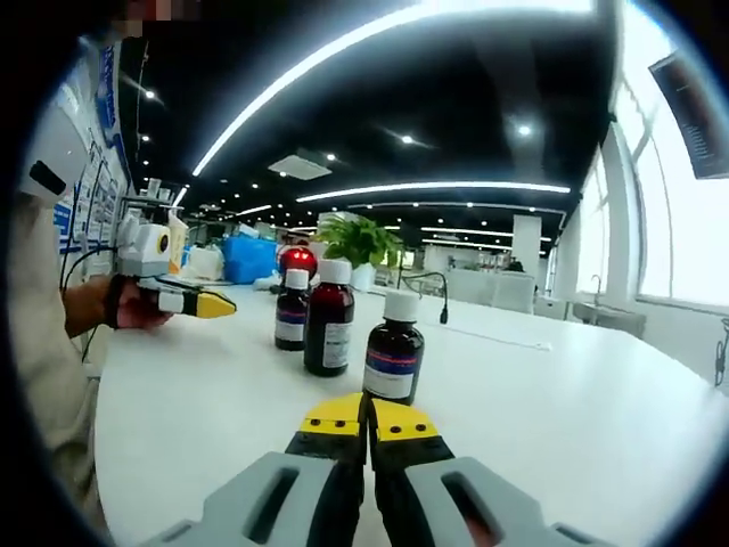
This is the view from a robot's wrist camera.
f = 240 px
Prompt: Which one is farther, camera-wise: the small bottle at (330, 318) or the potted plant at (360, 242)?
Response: The potted plant.

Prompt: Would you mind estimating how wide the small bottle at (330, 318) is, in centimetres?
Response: 4.3 centimetres.

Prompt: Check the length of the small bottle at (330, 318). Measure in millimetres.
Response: 116 millimetres.

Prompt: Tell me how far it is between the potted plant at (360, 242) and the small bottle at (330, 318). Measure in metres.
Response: 0.745 metres.

